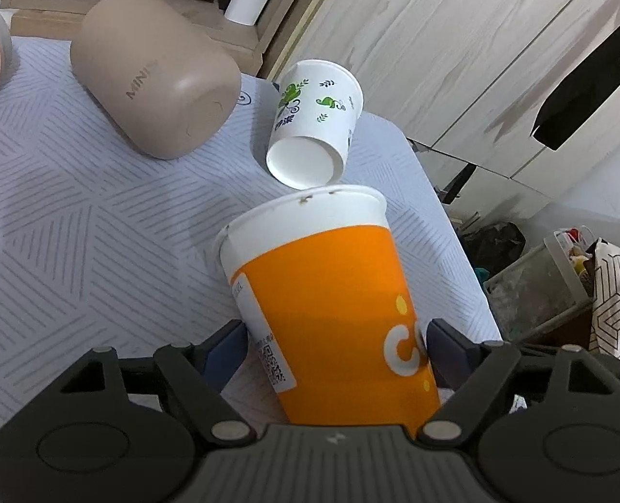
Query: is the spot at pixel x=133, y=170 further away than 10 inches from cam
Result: no
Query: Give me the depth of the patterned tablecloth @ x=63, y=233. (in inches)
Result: 5.9 inches
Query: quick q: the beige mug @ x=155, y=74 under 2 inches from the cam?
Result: no
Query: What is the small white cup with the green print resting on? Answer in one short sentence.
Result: It is resting on the table covered with a patterned cloth.
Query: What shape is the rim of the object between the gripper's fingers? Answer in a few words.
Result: Round, like a circle
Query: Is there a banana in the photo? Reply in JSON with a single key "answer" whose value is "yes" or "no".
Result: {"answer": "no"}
